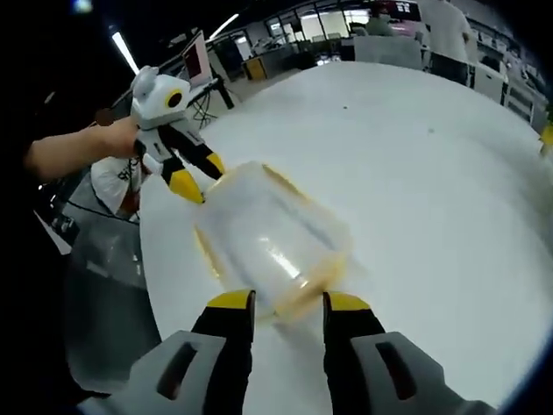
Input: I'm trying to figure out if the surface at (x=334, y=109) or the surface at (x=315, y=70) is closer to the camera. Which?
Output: the surface at (x=334, y=109)
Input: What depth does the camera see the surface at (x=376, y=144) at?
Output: 0.277m
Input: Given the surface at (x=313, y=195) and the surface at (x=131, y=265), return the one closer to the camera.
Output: the surface at (x=313, y=195)
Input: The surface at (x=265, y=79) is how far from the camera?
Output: 3.941m
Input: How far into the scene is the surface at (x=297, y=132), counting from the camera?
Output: 0.378m
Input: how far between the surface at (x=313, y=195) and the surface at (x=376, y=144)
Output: 0.154m
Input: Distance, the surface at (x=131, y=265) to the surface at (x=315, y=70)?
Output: 1.085m
